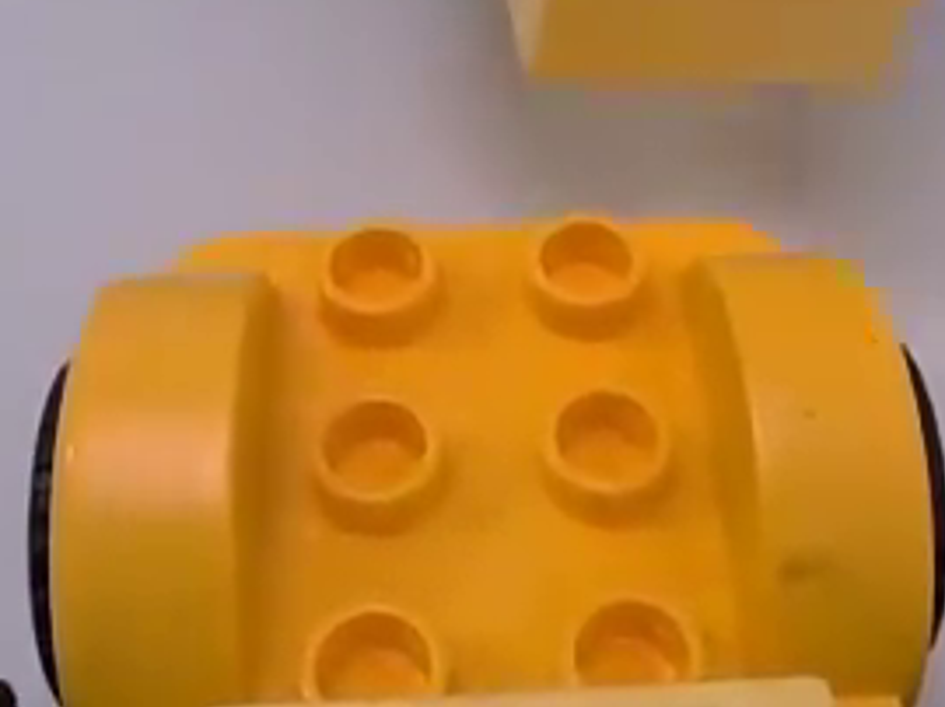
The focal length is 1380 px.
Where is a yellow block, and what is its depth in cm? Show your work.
Location: (376, 460)
Opposite edges: (55, 489), (922, 448)
Apparent size = sqrt((922 - 55)^2 + (489 - 448)^2) = 868 px
Physical size: about 5.7 cm
Distance = focal length * physical size / apparent size = 1380 * 5.7 / 868 = 9.1 cm
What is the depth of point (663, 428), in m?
0.098
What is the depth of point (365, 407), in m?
0.098
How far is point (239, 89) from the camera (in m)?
0.155
